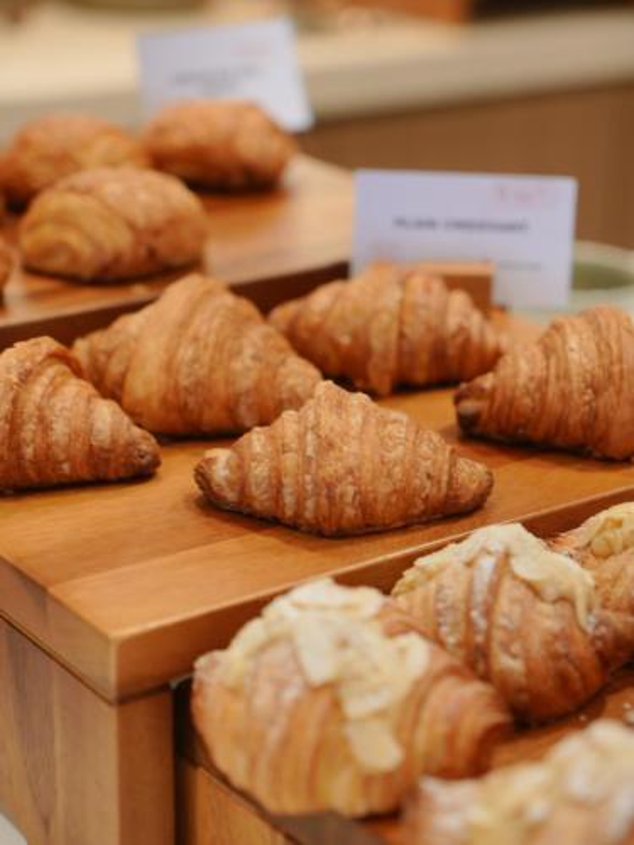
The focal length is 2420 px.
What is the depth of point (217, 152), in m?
1.395
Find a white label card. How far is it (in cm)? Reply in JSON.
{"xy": [474, 227], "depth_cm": 123.5}
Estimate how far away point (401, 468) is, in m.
0.985
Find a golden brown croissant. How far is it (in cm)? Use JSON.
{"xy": [338, 705], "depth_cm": 83.9}
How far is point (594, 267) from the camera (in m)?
1.337
